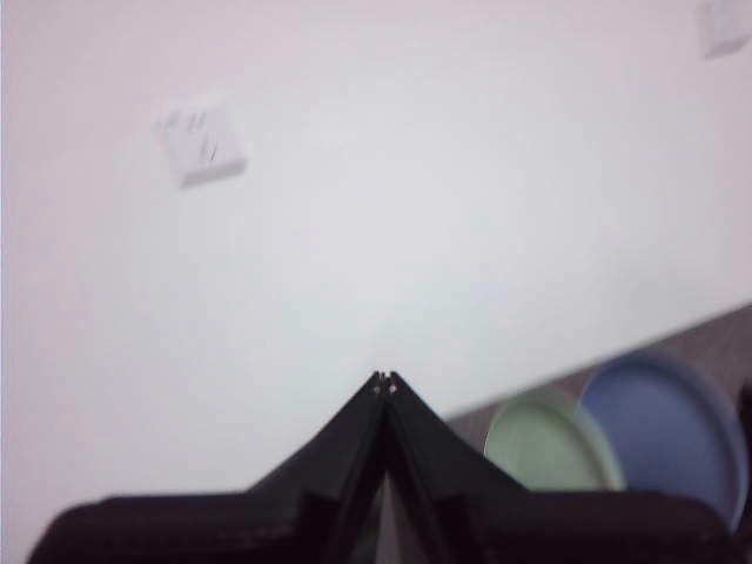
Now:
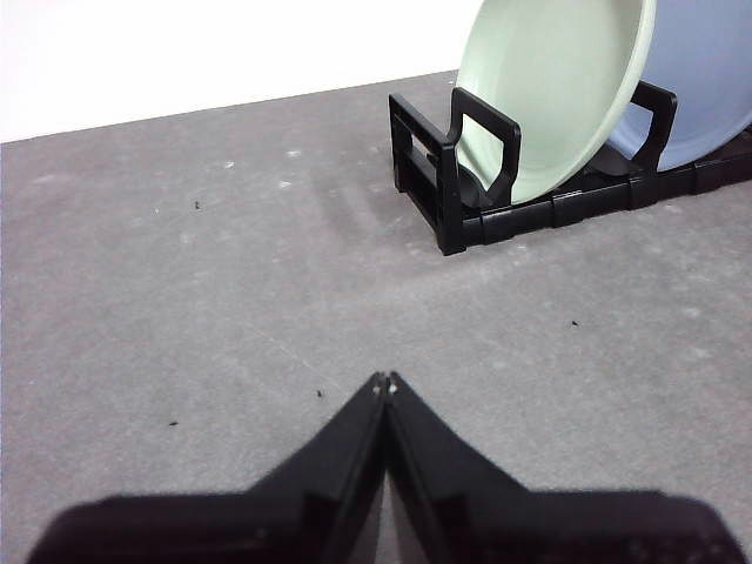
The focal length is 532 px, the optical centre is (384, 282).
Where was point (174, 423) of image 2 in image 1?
out of view
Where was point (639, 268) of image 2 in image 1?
out of view
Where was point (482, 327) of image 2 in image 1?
out of view
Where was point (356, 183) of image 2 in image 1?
out of view
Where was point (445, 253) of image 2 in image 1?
out of view
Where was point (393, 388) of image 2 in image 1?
on the gripper
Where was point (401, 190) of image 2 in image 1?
out of view
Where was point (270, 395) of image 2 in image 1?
out of view
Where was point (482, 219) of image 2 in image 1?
out of view
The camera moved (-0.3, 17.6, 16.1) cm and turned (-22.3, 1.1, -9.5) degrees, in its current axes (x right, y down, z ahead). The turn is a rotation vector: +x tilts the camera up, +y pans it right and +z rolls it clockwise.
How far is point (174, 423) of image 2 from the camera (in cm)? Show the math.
In image 1: out of view, so can't triangulate
Depth ~ 26.5 cm
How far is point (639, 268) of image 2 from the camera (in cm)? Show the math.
In image 1: out of view, so can't triangulate
Depth ~ 33.3 cm
